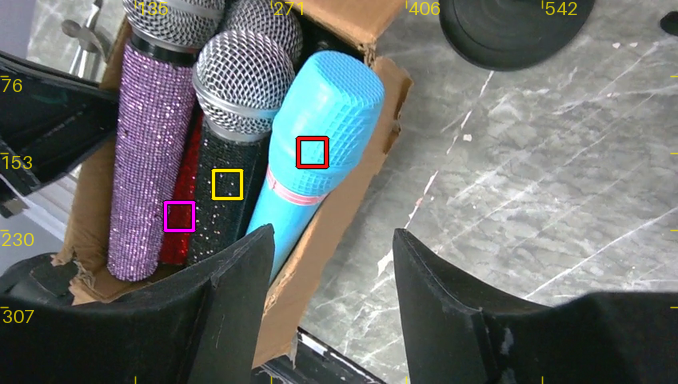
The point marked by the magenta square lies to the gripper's left.
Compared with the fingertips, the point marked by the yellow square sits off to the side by 2.5 inches to the left.
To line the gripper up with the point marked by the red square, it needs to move 0.4 inches to the left.
